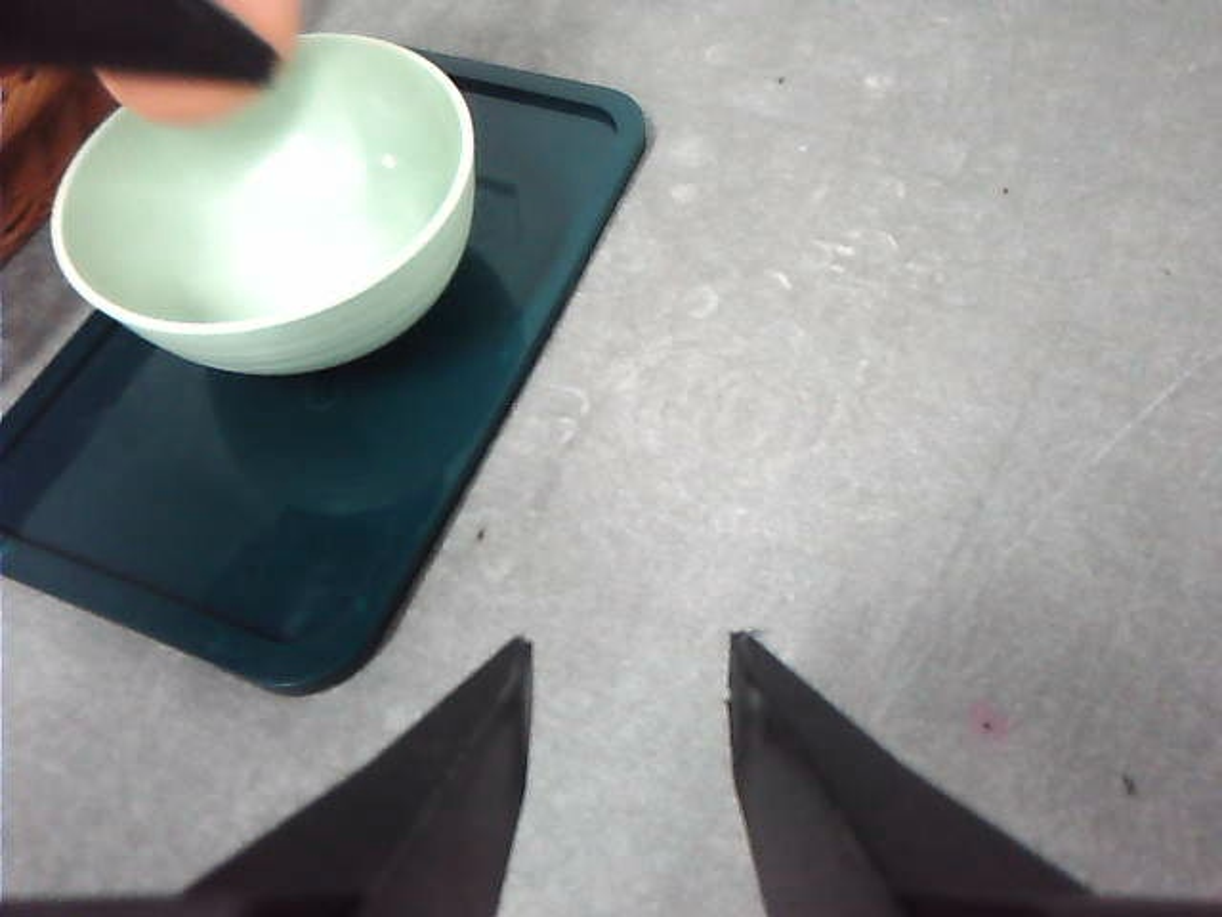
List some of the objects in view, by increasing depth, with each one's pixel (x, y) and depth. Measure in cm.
dark green tray: [270, 532], 27.4 cm
brown wicker basket: [46, 113], 32.1 cm
light green bowl: [306, 228], 32.8 cm

